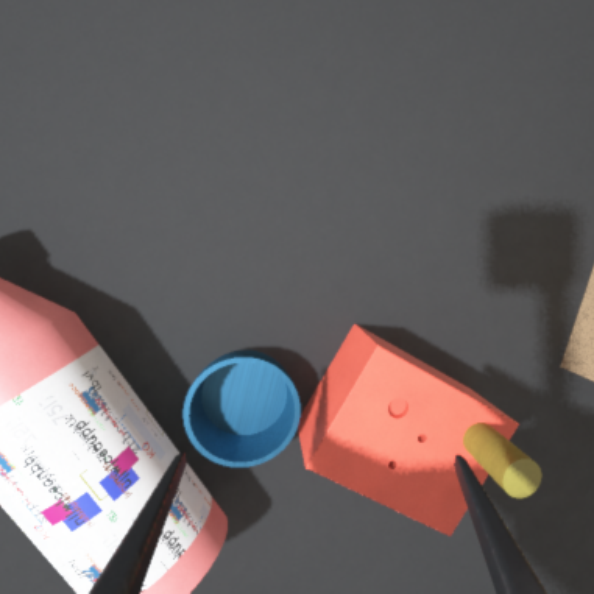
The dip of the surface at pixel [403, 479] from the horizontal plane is 0 degrees.
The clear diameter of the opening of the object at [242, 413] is 2.1 in.
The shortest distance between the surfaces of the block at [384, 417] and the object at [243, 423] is 0.2 in.
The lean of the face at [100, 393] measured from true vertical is 23 degrees.
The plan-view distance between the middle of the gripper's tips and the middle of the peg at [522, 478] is 3.6 in.
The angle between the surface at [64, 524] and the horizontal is 4 degrees.
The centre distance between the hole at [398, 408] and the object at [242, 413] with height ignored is 2.9 in.
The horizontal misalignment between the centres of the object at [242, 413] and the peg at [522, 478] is 4.5 in.
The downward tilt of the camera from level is 81 degrees.
